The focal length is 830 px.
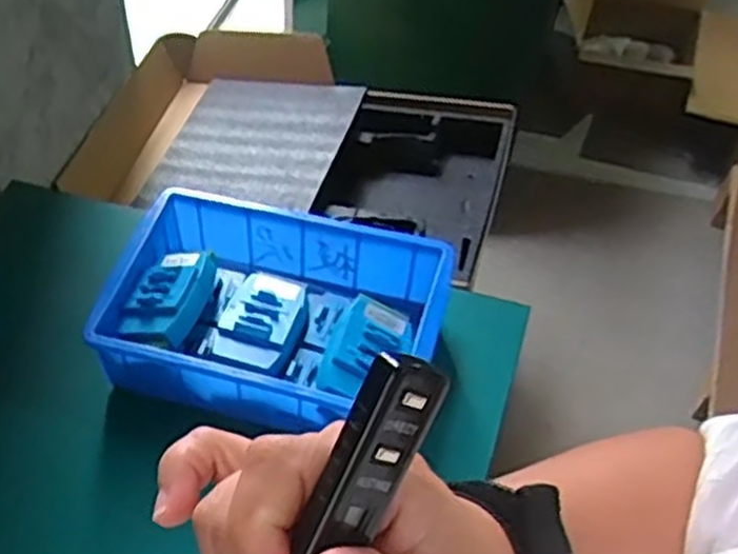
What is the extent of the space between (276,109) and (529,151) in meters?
1.11

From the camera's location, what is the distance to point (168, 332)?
713 mm

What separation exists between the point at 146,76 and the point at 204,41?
113mm

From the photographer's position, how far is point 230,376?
2.262ft

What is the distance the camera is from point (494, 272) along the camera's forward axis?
200.7 centimetres

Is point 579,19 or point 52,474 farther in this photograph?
point 579,19

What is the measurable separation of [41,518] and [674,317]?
1700 mm

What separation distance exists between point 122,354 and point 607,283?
1.59 meters

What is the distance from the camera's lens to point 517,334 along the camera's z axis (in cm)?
87.7

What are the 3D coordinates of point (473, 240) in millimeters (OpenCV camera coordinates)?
(129, -43, 1143)

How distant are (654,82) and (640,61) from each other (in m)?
0.10

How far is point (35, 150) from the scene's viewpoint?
1.02 m

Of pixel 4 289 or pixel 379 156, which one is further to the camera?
pixel 379 156

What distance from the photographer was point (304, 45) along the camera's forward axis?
1368 millimetres

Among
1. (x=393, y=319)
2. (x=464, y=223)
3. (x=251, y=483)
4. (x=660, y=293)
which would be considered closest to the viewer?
(x=251, y=483)

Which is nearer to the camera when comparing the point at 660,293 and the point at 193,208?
the point at 193,208

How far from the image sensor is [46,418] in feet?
2.42

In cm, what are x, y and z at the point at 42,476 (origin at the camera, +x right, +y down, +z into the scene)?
(-30.4, 18.5, 72.0)

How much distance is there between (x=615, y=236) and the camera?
218.0 centimetres

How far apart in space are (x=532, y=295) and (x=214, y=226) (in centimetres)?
127.6

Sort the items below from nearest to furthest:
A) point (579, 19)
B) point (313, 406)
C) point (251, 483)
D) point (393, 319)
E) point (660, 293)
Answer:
point (251, 483) < point (313, 406) < point (393, 319) < point (660, 293) < point (579, 19)

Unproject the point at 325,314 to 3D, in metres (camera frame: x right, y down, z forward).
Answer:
(-0.044, 0.038, 0.798)

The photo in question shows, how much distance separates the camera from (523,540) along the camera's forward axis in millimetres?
282
